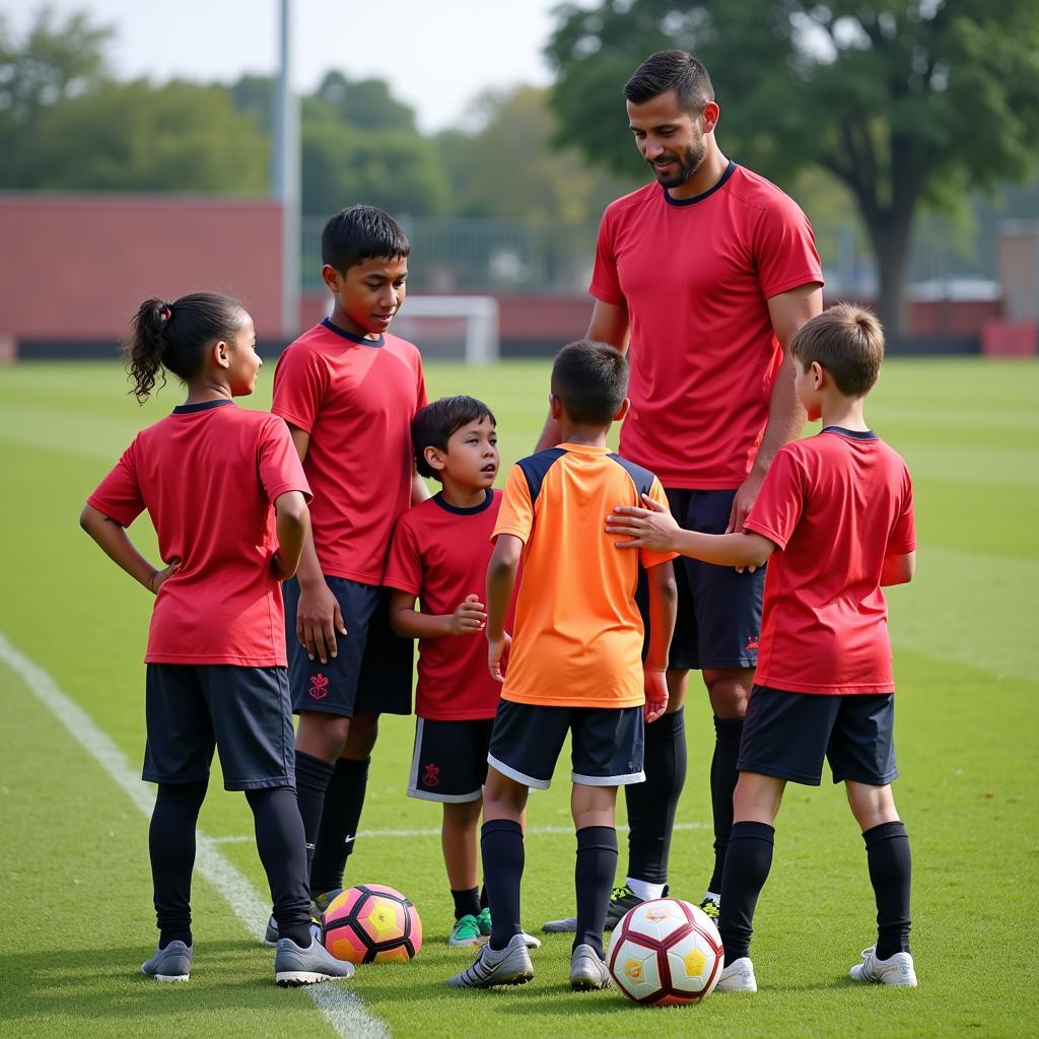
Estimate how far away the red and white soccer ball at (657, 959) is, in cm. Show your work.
Edges: (607, 952), (723, 952)
Actual size ≈ 28.2 cm
Size in the image = 723 − 607 = 116 px
Focal length ≈ 3290 px
Distance from the camera = focal length × actual size / size in the image = 3290 × 28.2 / 116 = 799.8 cm
